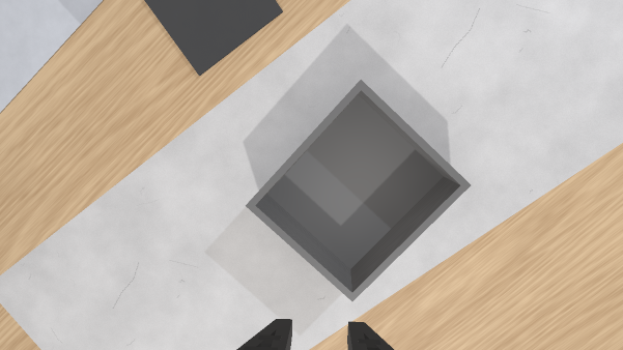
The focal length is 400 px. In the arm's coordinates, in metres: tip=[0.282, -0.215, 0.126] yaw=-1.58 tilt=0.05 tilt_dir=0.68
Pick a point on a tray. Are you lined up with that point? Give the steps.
Tray: pixel (358, 192)
Spot straight below the gripper: (334, 190)
Gap right in the image: about 0.020 m
Gap up in the image: about -0.001 m
Image right, in the arm's axes = (cos(yaw), sin(yaw)) = (cos(-1.58), sin(-1.58)) = (-0.009, -1.000)
Image up, in the arm's axes = (-sin(yaw), cos(yaw)) = (1.000, -0.009)
Move = gap right * image right + gap up * image up = 0.020 * (-0.009, -1.000) + (-0.001) * (1.000, -0.009) = (-0.001, -0.020) m
New position = tip + move = (0.282, -0.215) + (-0.001, -0.020) = (0.281, -0.235) m
Distance to move = sqrt((-0.001)^2 + (-0.020)^2) = 0.02002 m
Lined up (within 0.02 m)? 0.02002 >= 0.02, so no
